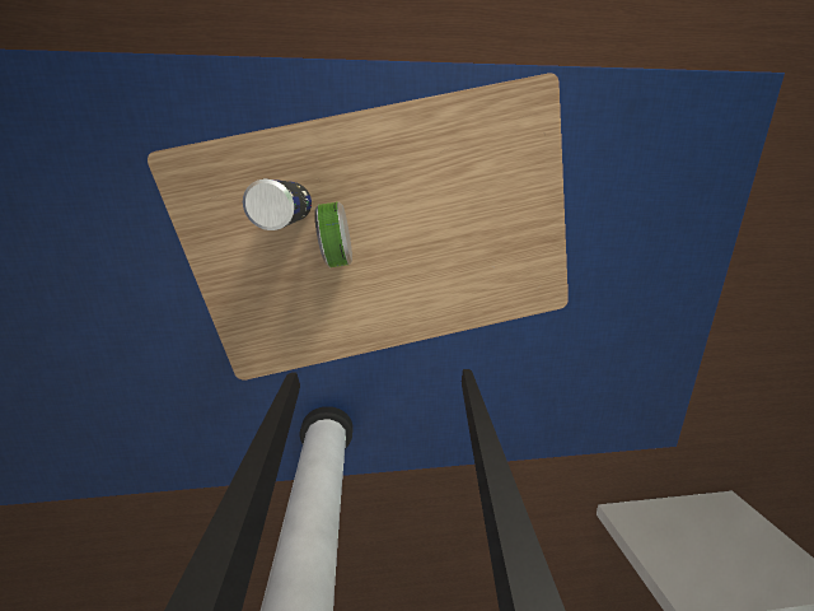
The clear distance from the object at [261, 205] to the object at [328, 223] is 1.1 centimetres.
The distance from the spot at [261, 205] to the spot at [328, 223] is 8.6 centimetres.
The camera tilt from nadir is 19 degrees.
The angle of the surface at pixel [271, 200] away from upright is 90 degrees.
